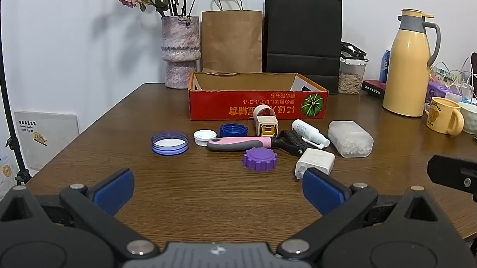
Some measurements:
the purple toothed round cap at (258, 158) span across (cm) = 5.3
